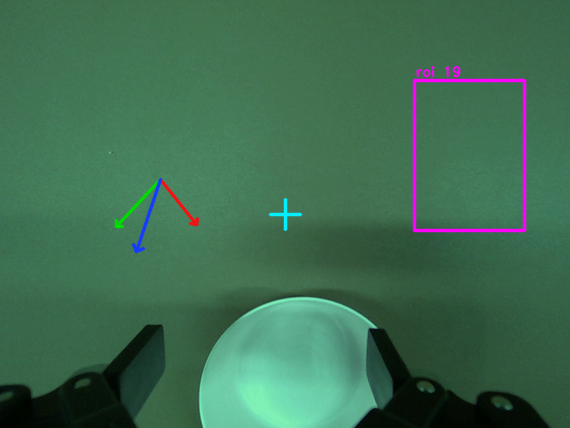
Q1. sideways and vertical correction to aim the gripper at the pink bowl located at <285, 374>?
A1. right by 0.9 cm and down by 5.3 cm

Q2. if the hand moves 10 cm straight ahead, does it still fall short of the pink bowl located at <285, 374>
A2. no

